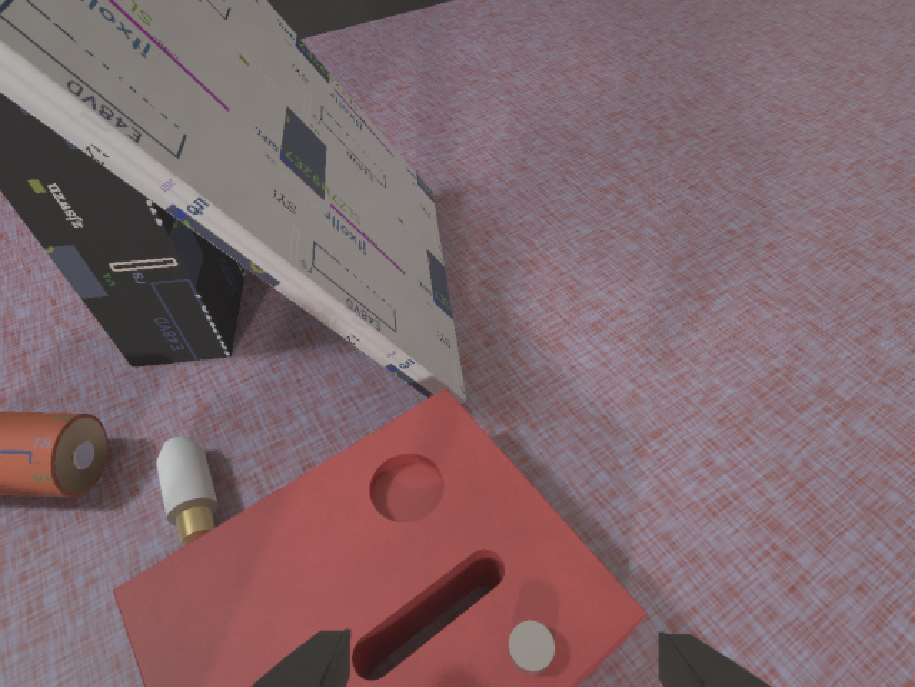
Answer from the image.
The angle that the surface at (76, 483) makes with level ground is 90°.
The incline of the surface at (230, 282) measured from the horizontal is 90°.
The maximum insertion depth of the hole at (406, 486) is 0.7 cm.
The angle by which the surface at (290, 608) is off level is 0°.
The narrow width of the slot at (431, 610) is 1.2 cm.
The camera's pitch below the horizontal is 50°.
